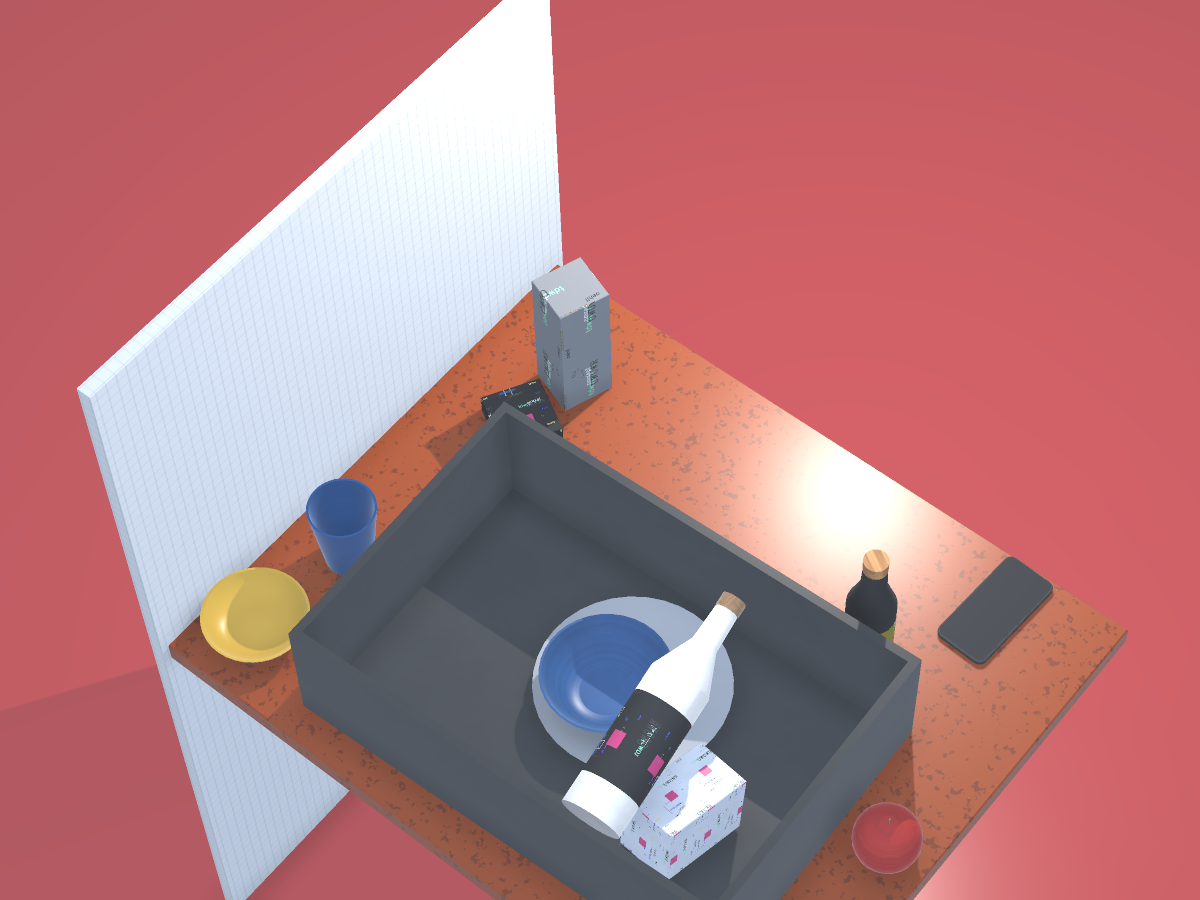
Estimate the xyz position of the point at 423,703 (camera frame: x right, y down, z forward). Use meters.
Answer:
(-0.210, 0.301, 3.536)

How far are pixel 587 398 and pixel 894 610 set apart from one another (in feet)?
1.817

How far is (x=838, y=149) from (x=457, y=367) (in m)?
1.323

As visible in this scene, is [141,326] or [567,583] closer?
[567,583]

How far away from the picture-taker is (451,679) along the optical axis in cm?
355.4

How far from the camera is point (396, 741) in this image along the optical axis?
11.235ft

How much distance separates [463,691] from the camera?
354.4 cm

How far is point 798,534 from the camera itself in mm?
3661

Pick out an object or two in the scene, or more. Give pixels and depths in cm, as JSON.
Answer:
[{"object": "bowl", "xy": [597, 668], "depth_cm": 354.9}, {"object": "bottle", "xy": [650, 727], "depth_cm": 329.5}]

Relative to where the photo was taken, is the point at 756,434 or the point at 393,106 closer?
the point at 393,106

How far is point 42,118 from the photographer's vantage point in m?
5.008

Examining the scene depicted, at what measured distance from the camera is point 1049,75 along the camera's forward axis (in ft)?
16.454

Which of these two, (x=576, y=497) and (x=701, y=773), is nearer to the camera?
(x=701, y=773)

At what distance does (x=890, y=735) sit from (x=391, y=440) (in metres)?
0.760

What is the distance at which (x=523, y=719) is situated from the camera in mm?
3522

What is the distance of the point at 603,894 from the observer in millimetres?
3347

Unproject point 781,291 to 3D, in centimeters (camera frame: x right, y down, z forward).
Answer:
(29.1, -25.4, 477.5)

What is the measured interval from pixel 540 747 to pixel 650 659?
168 millimetres
